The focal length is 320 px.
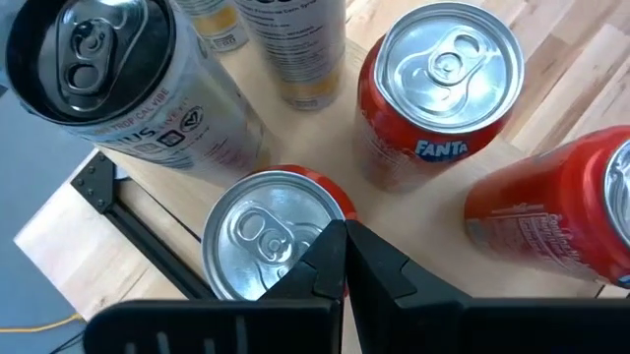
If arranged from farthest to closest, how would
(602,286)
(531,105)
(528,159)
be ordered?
(531,105), (602,286), (528,159)

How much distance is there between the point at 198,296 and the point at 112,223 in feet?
0.462

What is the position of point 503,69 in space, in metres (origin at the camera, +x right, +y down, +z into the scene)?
(0.070, -0.041, 0.118)

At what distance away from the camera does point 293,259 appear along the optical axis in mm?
114

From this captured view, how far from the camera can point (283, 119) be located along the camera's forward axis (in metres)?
0.249

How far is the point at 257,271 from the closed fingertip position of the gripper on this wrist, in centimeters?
3.5

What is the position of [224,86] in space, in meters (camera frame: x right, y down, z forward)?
(-0.037, -0.038, 0.129)

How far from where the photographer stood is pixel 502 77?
11.8 centimetres

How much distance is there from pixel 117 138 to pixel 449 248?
0.210m

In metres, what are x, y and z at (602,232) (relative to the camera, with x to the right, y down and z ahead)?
(0.100, 0.018, 0.110)

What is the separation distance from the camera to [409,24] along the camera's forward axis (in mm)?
122

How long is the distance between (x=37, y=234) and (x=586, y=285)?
0.578 meters

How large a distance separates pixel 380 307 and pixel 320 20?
0.127 meters

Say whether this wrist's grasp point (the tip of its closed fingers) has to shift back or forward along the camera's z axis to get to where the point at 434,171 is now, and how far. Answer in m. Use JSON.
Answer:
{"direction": "forward", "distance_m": 0.040}

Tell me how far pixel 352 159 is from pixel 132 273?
323 millimetres

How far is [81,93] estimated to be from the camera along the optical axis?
0.094 m

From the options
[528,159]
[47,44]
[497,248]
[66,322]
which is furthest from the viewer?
[66,322]

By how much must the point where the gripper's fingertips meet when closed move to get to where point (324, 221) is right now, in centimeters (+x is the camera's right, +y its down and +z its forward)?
(-0.7, -0.4, 0.7)

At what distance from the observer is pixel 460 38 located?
0.397ft

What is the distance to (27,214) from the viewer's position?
135.1cm

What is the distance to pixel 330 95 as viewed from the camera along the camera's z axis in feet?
0.761

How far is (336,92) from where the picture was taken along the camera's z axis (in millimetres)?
238

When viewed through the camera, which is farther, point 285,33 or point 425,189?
point 425,189

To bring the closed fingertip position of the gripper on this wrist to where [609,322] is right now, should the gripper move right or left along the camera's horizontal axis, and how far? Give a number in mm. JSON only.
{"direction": "right", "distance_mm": 23}

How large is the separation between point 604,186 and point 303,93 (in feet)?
0.538

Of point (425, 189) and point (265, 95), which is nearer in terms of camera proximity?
point (425, 189)
